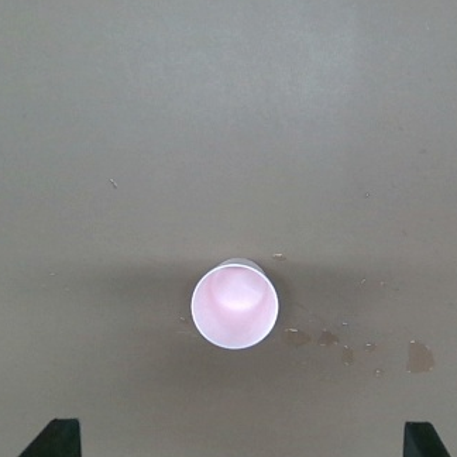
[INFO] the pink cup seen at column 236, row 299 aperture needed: 8.5 centimeters.
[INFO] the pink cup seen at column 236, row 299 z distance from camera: 55.6 centimeters.
